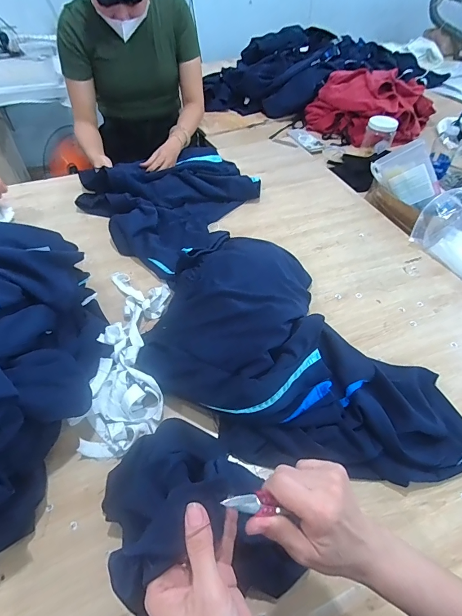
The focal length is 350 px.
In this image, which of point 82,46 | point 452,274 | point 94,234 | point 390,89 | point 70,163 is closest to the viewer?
point 452,274

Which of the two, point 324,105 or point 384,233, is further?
point 324,105

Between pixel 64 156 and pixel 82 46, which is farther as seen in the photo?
pixel 64 156

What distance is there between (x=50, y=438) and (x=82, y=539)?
13.9cm

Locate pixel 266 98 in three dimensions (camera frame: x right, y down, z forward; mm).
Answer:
(136, -806, 1348)

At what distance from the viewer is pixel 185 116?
110.6 centimetres

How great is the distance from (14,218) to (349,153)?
1.05 metres

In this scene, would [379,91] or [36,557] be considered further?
[379,91]

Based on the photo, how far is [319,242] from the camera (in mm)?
856

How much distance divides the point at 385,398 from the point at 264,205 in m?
0.61

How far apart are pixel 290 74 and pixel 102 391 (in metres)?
1.34

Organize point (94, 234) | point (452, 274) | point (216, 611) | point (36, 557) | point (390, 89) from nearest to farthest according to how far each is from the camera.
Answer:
point (216, 611) < point (36, 557) < point (452, 274) < point (94, 234) < point (390, 89)

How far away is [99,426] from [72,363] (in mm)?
116

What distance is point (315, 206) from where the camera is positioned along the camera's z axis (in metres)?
0.97

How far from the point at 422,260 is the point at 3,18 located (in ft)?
7.48

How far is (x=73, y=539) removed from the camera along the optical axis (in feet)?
1.51

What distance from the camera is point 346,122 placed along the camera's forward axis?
1250 mm

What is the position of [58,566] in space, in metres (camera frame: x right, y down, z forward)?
(-0.218, 0.326, 0.443)

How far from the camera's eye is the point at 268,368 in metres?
0.51

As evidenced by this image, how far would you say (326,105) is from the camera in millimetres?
1265

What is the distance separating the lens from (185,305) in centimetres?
58.9

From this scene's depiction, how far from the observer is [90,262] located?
2.641 feet

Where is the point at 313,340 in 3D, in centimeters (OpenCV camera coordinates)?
(13.4, 5.3, 56.9)
